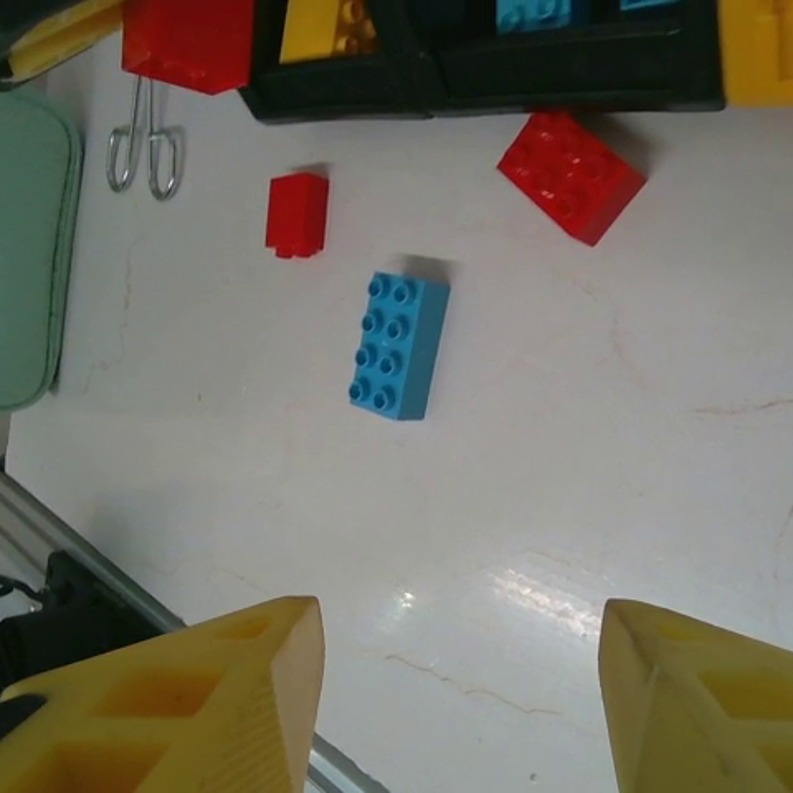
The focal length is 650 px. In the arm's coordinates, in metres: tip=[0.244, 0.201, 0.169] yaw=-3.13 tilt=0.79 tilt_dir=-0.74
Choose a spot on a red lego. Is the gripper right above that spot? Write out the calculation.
Red lego: pixel (582, 185)
Going straight down, the gripper lands at: (736, 513)
Gap right in the picture ≈ -0.047 m
Gap up in the picture ≈ 0.117 m
Picture right, in the arm's axes = (cos(yaw), sin(yaw)) = (cos(-3.13), sin(-3.13)) = (-1.000, -0.012)
Picture up, in the arm's axes = (-sin(yaw), cos(yaw)) = (0.012, -1.000)
Move = gap right × picture right + gap up × picture up = -0.047 × (-1.000, -0.012) + 0.117 × (0.012, -1.000) = (0.048, -0.116) m
New position = tip + move = (0.244, 0.201) + (0.048, -0.116) = (0.292, 0.085) m
Length of the move = √(0.048² + (-0.116)²) = 0.126 m
Lined up (within 0.02 m)? 0.126 ≥ 0.02, so no
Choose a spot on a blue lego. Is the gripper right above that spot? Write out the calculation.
Blue lego: pixel (402, 321)
Going straight down, the gripper lands at: (736, 513)
Gap right in the picture ≈ -0.132 m
Gap up in the picture ≈ 0.075 m
Picture right, in the arm's axes = (cos(yaw), sin(yaw)) = (cos(-3.13), sin(-3.13)) = (-1.000, -0.012)
Picture up, in the arm's axes = (-sin(yaw), cos(yaw)) = (0.012, -1.000)
Move = gap right × picture right + gap up × picture up = -0.132 × (-1.000, -0.012) + 0.075 × (0.012, -1.000) = (0.133, -0.073) m
New position = tip + move = (0.244, 0.201) + (0.133, -0.073) = (0.377, 0.128) m
Length of the move = √(0.133² + (-0.073)²) = 0.152 m
Lined up (within 0.02 m)? 0.152 ≥ 0.02, so no
